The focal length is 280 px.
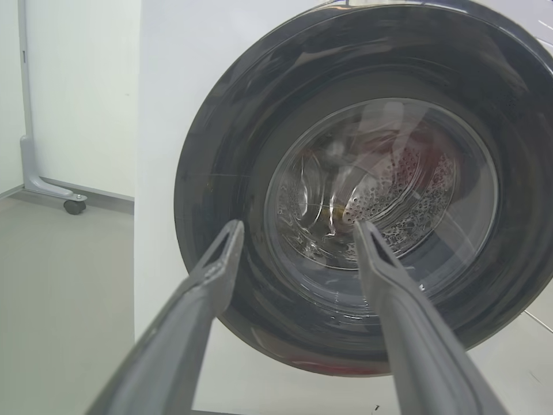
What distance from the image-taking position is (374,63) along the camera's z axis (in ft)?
0.878

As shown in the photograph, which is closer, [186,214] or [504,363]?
[186,214]

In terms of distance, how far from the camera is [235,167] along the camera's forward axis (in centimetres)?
31.7

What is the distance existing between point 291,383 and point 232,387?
11.1cm

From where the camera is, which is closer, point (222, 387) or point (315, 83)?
point (315, 83)

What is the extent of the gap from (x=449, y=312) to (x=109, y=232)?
1.016 meters

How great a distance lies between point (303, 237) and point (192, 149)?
204mm

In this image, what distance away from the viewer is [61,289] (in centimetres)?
72.9

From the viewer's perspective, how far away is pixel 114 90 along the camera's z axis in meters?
0.939

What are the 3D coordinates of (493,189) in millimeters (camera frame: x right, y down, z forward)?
(272, -23, 333)

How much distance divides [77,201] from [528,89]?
1.283m

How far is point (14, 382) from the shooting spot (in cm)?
51.0

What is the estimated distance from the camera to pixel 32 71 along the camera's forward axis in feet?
3.051

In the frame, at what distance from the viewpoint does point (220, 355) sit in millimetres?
476

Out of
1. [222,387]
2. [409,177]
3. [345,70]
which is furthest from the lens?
[222,387]

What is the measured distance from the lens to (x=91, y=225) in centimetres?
100.0

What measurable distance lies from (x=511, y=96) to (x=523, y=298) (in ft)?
0.900

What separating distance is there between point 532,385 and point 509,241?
818 mm

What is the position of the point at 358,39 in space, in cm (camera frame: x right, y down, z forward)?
(7.3, -14.8, 24.9)

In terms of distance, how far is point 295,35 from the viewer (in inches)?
9.65

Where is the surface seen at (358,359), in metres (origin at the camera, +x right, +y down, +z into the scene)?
(0.124, 0.229, 0.406)

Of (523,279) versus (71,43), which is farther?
(71,43)

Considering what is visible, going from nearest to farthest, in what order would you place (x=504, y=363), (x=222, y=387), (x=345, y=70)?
(x=345, y=70) < (x=222, y=387) < (x=504, y=363)
